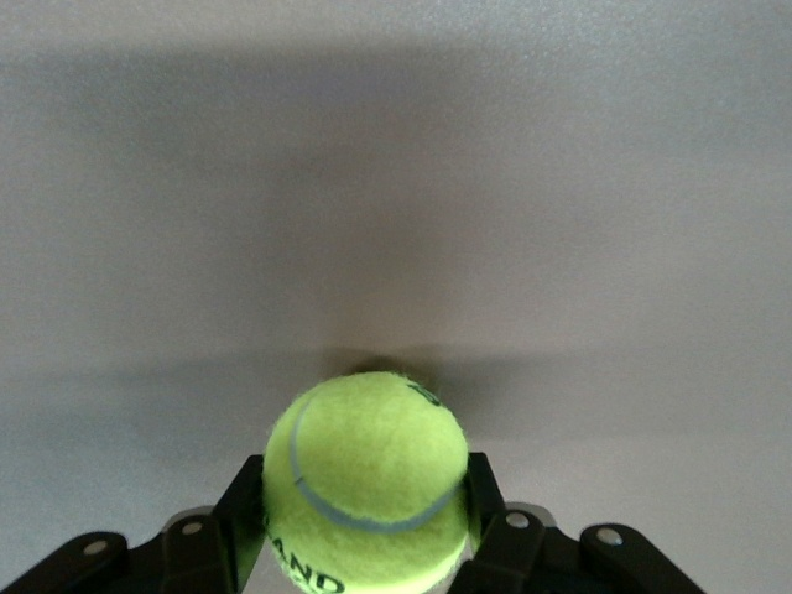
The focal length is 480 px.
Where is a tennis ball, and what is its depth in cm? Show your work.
Location: (366, 452)
Edges: (264, 482), (462, 482)
Size in the image = 462 - 264 = 198 px
Physical size: about 5.5 cm
Distance from the camera = focal length * physical size / size in the image = 480 * 5.5 / 198 = 13.3 cm
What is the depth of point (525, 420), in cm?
17.7
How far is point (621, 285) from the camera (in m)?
0.151
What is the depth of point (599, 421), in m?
0.176
